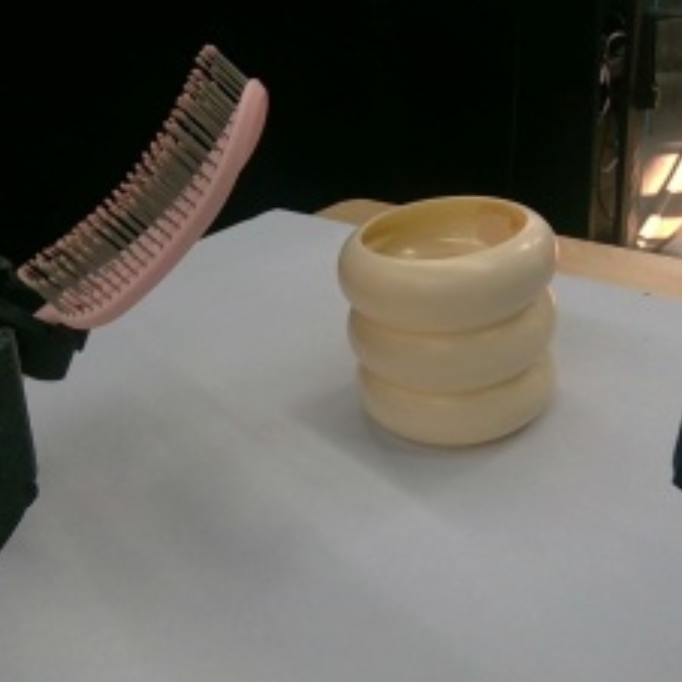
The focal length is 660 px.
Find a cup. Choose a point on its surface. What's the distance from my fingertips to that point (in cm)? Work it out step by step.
Where the fingertips would meet: at (358, 412), depth ≈ 11.2 cm
Cup: at (451, 318), depth ≈ 28.4 cm
Ahead = object depth − fingertip depth = 28.4 − 11.2 = 17.2 cm
Right of the fingertips ≈ 5.4 cm
Down from the fingertips ≈ -2.8 cm
Straight-line distance = √(ahead² + right² + down²) = √(17.2² + 5.4² + (-2.8)²) = 18.2 cm
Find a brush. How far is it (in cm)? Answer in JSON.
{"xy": [152, 194], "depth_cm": 24.7}
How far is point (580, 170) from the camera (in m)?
1.507
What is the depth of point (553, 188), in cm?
151.8
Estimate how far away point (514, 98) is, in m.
1.381
